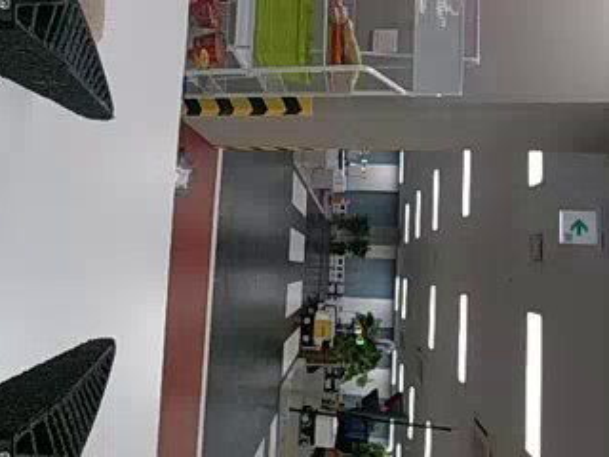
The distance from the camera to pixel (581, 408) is 3129 millimeters.
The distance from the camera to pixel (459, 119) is 2312 millimeters.
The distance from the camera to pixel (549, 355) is 3639 millimeters.
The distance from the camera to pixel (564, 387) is 3382 millimeters.
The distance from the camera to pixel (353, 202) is 11027 millimeters.
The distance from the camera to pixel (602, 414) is 2886 millimeters.
